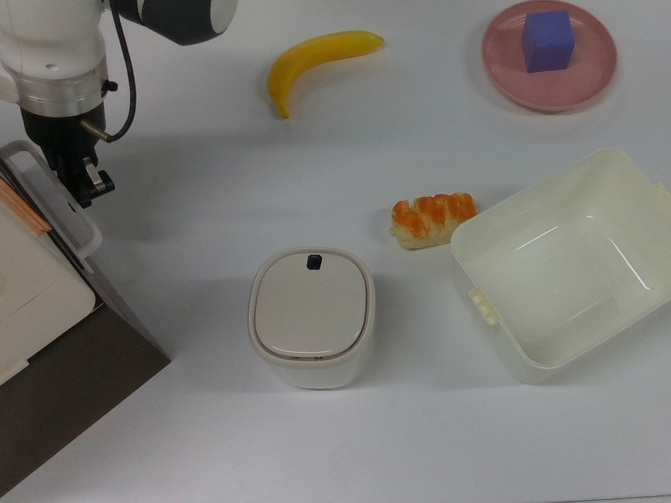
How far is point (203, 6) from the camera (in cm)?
60.8
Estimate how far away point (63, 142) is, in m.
0.666
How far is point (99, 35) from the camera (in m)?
0.613
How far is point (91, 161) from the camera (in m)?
0.705
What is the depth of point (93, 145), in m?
0.692
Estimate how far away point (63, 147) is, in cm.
67.1
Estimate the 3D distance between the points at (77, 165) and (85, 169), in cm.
0.8
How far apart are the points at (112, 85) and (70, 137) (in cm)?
6.7
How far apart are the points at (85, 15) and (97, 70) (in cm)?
6.6
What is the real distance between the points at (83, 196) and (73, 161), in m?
0.045
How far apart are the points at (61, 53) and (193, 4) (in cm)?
11.7
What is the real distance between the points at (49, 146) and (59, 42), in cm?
13.9
